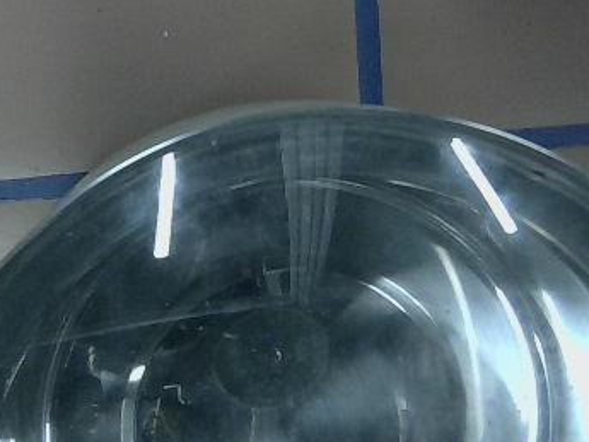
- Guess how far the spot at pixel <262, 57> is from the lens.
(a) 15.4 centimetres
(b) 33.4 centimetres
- (b)
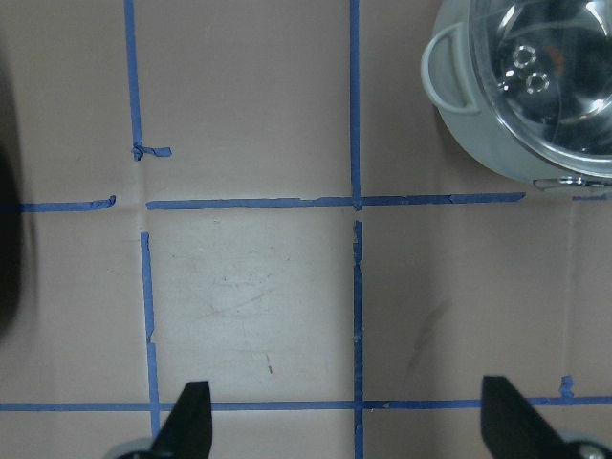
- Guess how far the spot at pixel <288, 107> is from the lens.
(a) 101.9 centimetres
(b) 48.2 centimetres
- (b)
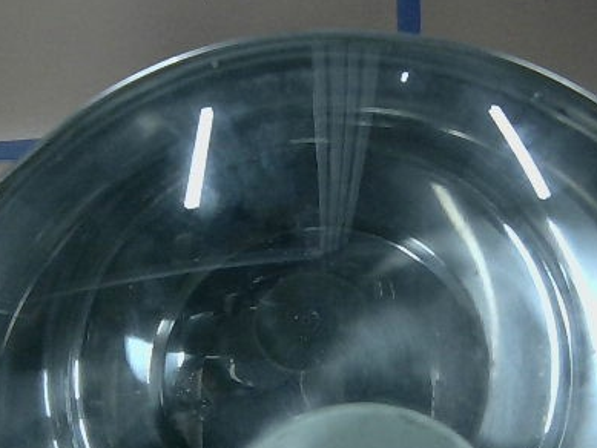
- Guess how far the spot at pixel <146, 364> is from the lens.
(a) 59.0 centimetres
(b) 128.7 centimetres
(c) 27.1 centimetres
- (c)
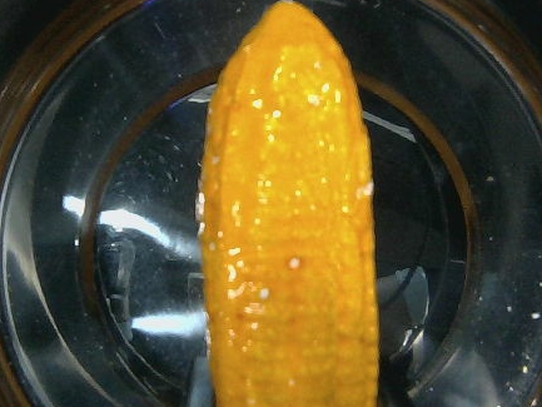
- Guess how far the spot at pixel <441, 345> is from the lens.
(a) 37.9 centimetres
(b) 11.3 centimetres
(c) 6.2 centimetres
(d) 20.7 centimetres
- (d)
